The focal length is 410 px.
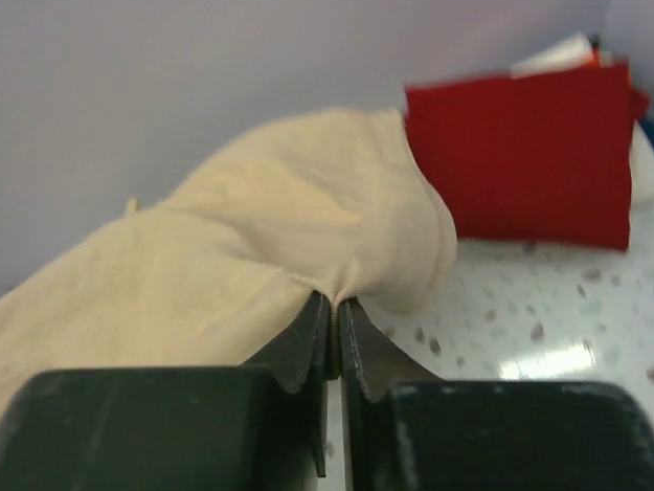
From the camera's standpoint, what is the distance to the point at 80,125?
549 mm

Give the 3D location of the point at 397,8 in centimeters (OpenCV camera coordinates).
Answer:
(8.3, -28.0, 48.4)

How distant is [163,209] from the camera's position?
0.253 metres

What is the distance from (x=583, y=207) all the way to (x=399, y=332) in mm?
249

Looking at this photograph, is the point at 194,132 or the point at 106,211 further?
the point at 106,211

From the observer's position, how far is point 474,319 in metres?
0.484

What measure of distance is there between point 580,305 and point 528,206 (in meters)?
0.127

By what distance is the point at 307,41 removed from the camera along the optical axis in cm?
50.1

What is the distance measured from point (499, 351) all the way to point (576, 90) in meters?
0.299

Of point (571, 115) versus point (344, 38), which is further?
point (344, 38)

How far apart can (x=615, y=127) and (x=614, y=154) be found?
3.1cm

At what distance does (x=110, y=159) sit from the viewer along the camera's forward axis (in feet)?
2.004

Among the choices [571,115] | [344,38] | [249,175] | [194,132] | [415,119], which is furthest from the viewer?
[194,132]

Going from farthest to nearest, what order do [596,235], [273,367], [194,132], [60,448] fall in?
[194,132] → [596,235] → [273,367] → [60,448]

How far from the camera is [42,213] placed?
0.686m

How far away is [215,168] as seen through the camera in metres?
0.242

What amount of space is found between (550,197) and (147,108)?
503 millimetres

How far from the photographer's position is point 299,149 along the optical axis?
22.5cm

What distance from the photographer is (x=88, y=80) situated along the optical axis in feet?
1.627

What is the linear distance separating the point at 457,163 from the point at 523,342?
219mm

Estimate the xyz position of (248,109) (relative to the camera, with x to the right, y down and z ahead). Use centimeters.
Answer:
(-10.8, -18.8, 57.4)

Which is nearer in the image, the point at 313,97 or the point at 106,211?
the point at 313,97

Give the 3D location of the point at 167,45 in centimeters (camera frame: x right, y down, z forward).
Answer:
(-18.3, -23.0, 47.7)
